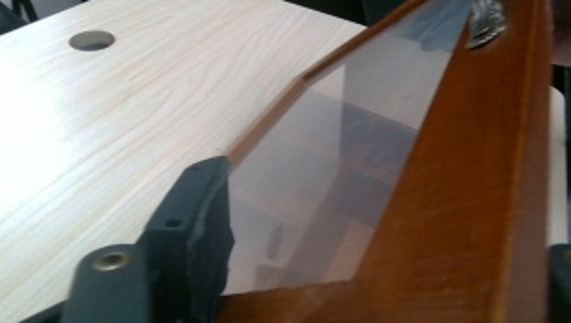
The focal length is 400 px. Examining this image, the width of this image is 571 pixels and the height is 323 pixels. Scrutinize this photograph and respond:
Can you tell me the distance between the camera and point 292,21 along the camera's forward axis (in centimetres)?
55.7

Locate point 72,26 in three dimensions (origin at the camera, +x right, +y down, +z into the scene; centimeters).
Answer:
(-26.0, -16.5, 48.3)

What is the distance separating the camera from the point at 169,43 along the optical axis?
0.479m

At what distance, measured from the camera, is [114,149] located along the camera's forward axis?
0.341m

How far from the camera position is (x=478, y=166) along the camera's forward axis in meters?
0.071

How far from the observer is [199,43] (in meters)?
0.486

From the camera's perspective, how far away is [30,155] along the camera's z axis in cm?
32.6

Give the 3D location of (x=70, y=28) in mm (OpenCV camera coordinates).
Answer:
(-260, -162, 480)

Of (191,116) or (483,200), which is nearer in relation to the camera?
(483,200)

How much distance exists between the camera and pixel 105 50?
453 mm

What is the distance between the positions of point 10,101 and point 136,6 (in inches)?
9.21

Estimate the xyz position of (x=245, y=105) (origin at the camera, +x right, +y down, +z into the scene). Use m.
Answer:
(-0.041, -0.057, 0.406)

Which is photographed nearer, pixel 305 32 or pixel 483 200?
pixel 483 200

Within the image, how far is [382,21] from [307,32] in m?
0.278

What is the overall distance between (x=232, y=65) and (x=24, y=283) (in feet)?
0.980

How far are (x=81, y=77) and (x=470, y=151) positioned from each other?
424 mm

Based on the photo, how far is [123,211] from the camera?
0.974ft

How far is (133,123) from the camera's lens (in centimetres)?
36.8

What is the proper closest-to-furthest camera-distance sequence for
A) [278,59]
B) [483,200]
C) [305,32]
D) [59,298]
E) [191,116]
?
[483,200], [59,298], [191,116], [278,59], [305,32]

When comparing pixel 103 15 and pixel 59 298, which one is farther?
pixel 103 15

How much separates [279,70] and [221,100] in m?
0.089

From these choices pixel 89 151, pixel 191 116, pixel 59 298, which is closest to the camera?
pixel 59 298

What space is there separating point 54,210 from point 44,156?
0.061 metres
